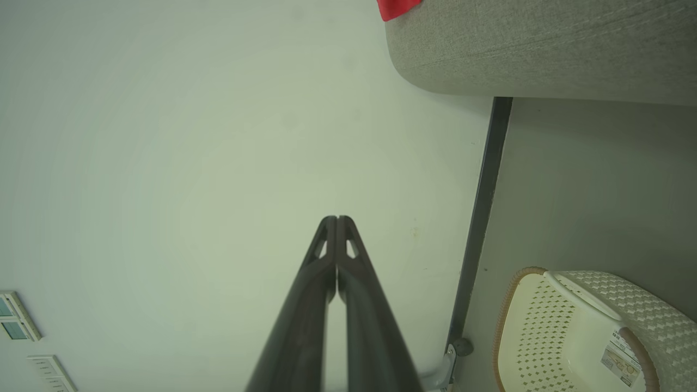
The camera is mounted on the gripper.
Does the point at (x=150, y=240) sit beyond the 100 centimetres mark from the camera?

No

